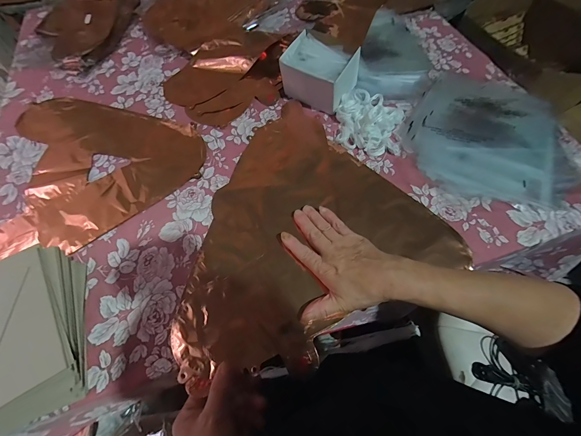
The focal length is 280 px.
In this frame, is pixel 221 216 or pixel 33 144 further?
pixel 33 144

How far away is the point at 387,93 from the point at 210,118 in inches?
13.56

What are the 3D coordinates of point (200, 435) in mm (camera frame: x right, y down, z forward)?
(-88, 213, 270)

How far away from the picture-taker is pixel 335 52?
0.486 meters

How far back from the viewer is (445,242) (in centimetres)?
39.2

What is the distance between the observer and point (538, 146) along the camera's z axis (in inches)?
18.00

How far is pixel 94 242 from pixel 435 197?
0.525 meters

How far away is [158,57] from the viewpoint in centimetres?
62.5

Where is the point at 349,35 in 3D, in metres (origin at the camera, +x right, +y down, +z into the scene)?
(0.161, -0.495, 0.752)

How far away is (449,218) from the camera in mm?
410

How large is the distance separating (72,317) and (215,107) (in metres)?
0.414

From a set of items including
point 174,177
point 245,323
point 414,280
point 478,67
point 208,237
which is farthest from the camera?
point 478,67

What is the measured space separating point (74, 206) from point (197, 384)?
0.345 m

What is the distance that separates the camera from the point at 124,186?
46.3cm

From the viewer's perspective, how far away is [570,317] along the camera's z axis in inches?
10.66

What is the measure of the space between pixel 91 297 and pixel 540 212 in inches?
25.55

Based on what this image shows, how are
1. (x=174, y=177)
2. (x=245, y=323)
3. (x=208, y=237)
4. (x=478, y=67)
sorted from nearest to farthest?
(x=245, y=323) < (x=208, y=237) < (x=174, y=177) < (x=478, y=67)

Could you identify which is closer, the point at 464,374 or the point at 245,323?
the point at 245,323

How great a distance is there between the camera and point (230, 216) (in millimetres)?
430

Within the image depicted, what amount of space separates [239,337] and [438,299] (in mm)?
239

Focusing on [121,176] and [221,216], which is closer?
[221,216]

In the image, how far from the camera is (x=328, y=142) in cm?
49.6

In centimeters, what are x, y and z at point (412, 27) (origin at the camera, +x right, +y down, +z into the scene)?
(28.2, -43.8, 63.7)
